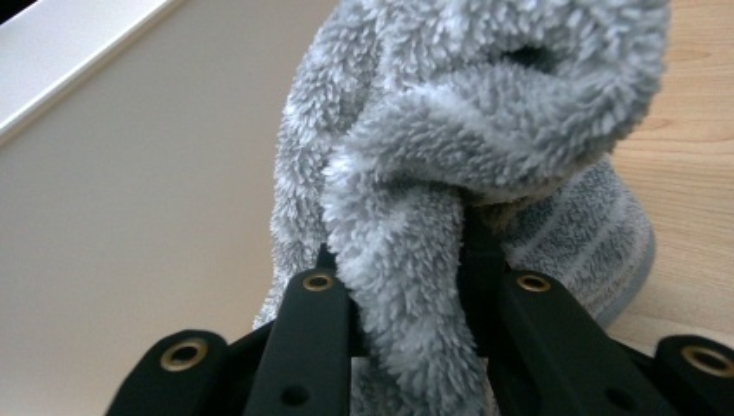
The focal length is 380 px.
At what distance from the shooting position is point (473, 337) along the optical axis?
0.08 metres

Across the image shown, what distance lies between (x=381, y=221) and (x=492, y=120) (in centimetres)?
2.7

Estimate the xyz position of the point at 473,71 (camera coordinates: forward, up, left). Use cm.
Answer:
(6.6, 2.4, -1.9)

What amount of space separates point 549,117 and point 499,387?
51 mm

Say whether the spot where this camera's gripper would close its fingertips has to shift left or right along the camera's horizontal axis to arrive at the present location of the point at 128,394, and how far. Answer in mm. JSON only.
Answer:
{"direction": "left", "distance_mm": 42}

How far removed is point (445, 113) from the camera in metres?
0.07

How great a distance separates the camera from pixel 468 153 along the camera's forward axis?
2.63 inches

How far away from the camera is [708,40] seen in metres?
0.22

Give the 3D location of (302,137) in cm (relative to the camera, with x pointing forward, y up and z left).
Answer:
(8.3, 1.5, 1.4)

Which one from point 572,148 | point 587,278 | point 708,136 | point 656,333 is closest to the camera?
point 572,148

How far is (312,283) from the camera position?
78 millimetres

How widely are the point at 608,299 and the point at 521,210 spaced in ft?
0.16

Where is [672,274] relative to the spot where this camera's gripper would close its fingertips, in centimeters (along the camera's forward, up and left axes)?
(4.4, -2.2, -12.0)

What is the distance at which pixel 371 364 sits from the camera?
7.2 centimetres

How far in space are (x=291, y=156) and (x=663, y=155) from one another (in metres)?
0.20

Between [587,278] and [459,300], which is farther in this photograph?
[587,278]

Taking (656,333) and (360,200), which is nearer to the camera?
(360,200)

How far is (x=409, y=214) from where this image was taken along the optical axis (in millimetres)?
73

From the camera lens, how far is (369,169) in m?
0.07

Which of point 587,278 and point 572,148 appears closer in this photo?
point 572,148

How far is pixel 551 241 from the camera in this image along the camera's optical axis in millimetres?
106

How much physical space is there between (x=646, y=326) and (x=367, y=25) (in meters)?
0.16

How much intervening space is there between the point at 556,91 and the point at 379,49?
0.03m

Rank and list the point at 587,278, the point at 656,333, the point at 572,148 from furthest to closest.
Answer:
the point at 656,333
the point at 587,278
the point at 572,148

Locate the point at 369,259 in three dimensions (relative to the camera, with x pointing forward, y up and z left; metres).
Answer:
(0.072, -0.010, -0.001)

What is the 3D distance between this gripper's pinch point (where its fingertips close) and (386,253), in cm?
4.2

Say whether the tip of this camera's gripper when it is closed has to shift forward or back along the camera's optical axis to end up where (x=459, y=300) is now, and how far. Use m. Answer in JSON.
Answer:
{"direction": "back", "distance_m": 0.037}
